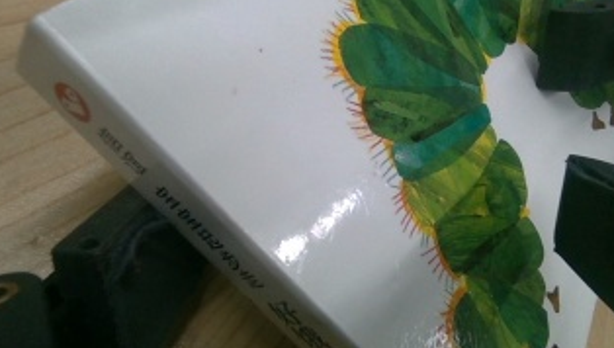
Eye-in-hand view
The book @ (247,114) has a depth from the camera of 2.7 inches.
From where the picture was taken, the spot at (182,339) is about 3.7 inches away.
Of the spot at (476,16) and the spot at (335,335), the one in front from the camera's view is the spot at (335,335).
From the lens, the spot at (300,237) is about 2.7 inches away.
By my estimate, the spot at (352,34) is 3.2 inches from the camera.
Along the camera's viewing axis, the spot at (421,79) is 3.4 inches out.
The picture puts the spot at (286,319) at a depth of 2.9 inches.
